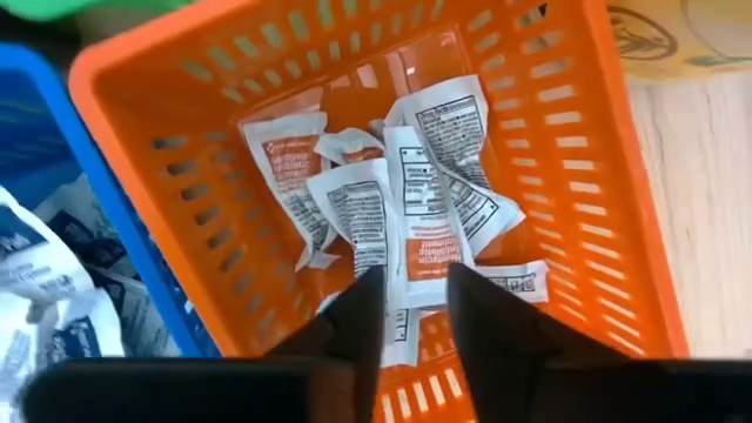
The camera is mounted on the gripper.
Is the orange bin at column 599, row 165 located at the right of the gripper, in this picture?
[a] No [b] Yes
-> [b] Yes
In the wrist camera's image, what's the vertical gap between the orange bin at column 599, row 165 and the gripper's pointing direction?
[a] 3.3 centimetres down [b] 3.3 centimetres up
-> [b] 3.3 centimetres up
